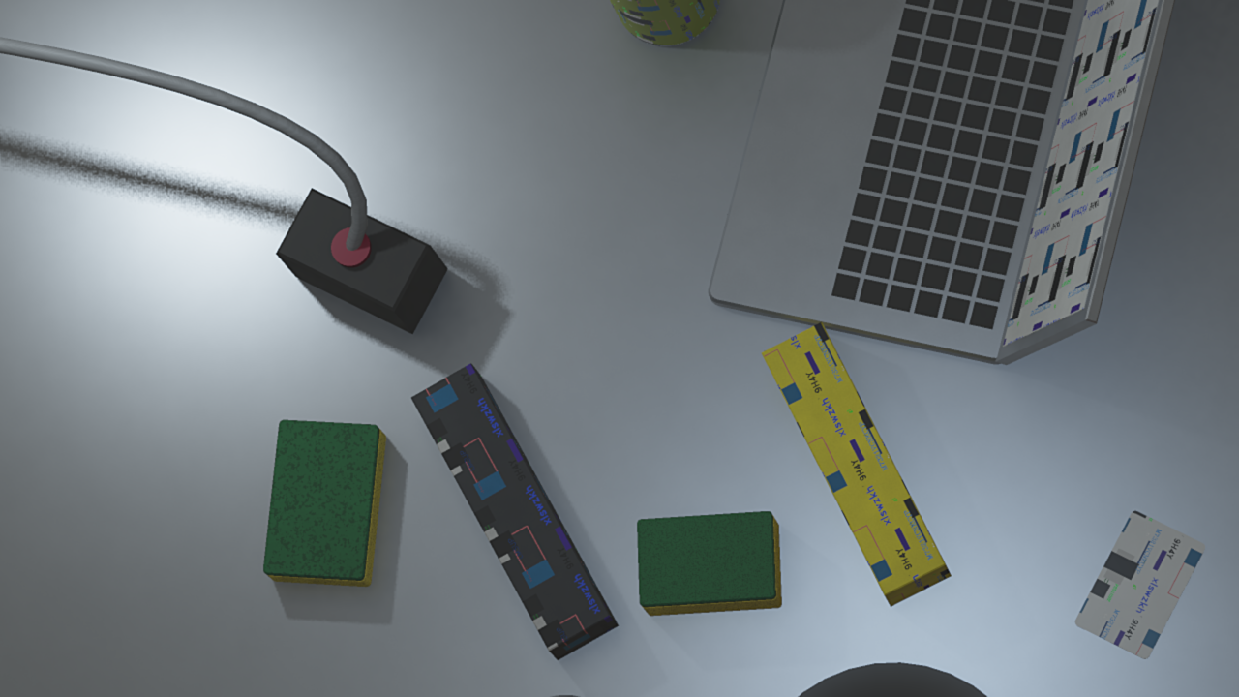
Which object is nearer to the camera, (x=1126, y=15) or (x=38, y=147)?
(x=1126, y=15)

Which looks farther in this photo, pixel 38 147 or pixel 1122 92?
pixel 38 147

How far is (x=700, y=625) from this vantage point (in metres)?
3.303

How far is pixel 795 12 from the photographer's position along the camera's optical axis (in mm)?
3384

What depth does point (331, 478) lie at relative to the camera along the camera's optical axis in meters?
3.340

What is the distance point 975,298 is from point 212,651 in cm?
56.5

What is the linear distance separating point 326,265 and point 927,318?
0.404 metres

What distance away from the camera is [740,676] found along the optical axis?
3.290 m

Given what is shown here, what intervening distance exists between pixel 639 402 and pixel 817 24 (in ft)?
0.934

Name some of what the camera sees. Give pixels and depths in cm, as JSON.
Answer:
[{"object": "box", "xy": [856, 465], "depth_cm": 327.2}]

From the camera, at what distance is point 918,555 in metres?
3.250

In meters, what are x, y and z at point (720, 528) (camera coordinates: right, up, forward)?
(0.067, -0.118, 3.279)

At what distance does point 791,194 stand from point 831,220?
3.4 centimetres

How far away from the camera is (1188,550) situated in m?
3.261

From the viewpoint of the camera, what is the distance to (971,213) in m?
3.329

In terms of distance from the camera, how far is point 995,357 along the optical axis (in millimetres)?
3302

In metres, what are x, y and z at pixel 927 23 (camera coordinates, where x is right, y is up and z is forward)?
(0.208, 0.220, 3.366)
